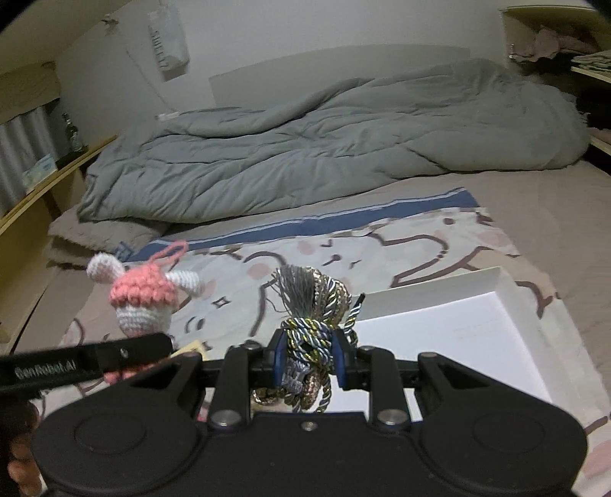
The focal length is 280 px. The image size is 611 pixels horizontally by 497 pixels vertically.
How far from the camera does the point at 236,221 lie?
750 mm

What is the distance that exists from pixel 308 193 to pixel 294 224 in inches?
4.85

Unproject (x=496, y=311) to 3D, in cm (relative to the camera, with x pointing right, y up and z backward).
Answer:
(27.2, -6.7, -35.2)

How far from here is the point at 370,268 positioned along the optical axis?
1.588 feet

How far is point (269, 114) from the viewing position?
925 millimetres

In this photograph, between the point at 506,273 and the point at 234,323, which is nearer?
the point at 506,273

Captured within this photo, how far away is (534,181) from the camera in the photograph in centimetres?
60.1

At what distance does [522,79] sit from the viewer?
29.20 inches

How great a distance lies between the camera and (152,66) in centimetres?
88.4

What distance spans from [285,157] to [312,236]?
303 mm

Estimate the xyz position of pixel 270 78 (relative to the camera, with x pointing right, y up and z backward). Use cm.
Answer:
(-17.2, 77.4, -98.4)

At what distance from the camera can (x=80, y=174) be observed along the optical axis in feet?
2.774

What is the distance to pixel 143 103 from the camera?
99.0 cm

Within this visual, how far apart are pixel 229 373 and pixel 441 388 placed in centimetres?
5.9

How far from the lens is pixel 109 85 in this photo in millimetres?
892

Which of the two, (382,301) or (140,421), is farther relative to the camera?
(382,301)

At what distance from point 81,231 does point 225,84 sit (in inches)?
32.12

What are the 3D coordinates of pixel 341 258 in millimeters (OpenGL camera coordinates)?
(55, 13, -520)

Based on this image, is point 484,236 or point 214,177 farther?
point 214,177

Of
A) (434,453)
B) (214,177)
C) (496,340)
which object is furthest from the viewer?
(214,177)

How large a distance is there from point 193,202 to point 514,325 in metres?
0.783

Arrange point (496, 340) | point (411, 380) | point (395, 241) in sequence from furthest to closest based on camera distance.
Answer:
point (395, 241), point (496, 340), point (411, 380)

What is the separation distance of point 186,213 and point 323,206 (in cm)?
38.1
